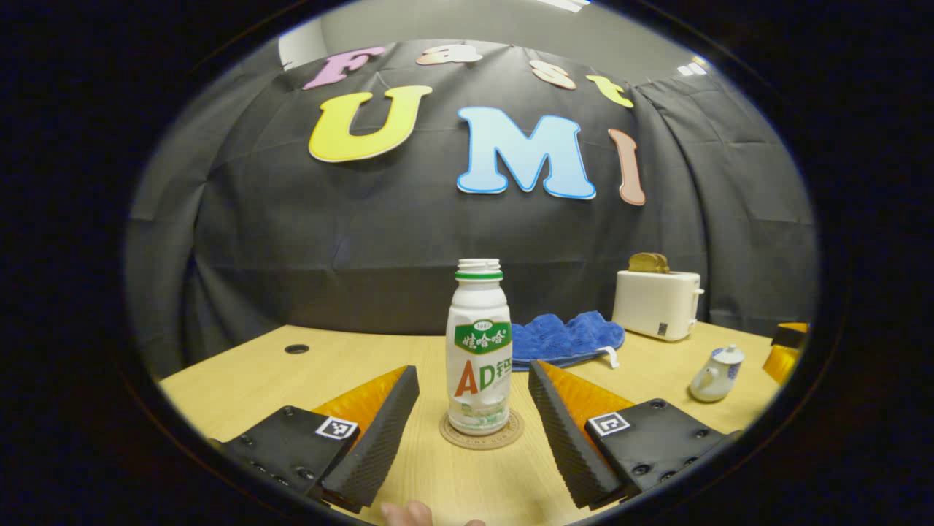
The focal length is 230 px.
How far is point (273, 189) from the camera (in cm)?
45.7
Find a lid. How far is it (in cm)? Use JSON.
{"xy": [475, 269], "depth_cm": 18.8}
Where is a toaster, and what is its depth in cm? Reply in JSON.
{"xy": [657, 296], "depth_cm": 40.7}
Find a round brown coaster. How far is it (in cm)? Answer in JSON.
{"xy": [507, 435], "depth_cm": 19.2}
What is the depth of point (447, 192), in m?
0.53
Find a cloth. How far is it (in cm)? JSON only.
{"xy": [552, 342], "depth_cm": 38.9}
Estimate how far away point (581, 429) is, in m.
0.06
